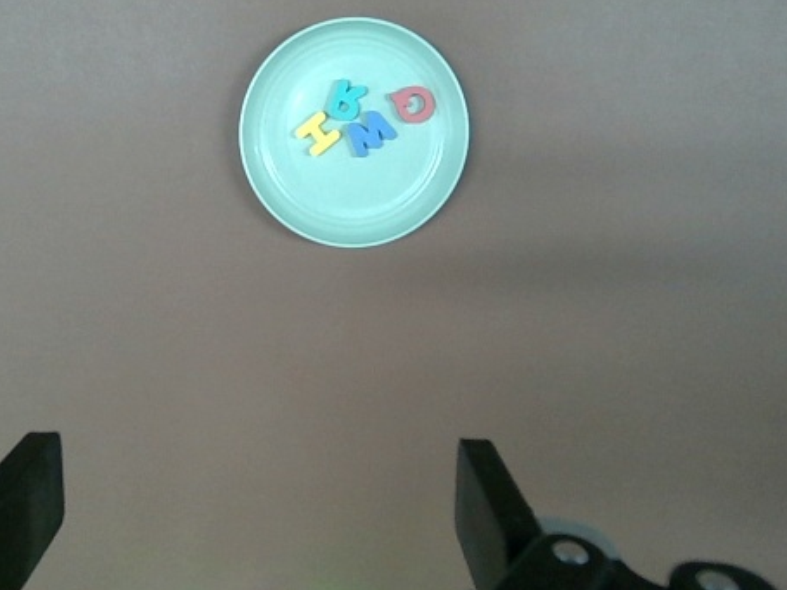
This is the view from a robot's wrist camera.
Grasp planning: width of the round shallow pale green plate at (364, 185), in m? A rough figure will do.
0.20 m.
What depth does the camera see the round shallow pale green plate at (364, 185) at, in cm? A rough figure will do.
61 cm.
